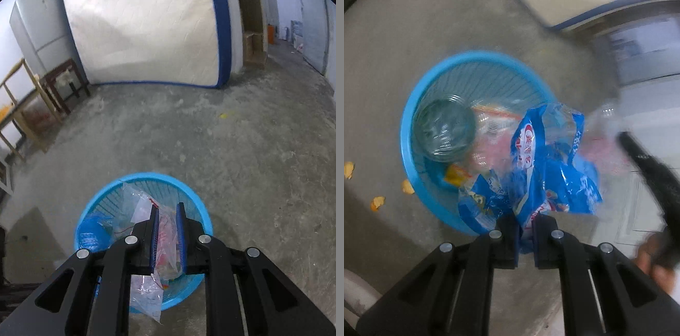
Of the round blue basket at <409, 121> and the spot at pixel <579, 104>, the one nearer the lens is the round blue basket at <409, 121>.
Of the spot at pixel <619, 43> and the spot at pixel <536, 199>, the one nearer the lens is the spot at pixel <536, 199>.
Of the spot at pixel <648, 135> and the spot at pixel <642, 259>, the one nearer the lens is the spot at pixel <642, 259>.
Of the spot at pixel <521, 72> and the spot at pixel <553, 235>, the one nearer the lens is the spot at pixel <553, 235>.
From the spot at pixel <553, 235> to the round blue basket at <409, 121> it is 17.6 cm.
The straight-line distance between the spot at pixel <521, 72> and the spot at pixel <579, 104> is 63.6 cm.
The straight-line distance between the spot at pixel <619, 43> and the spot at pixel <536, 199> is 404.1 cm.
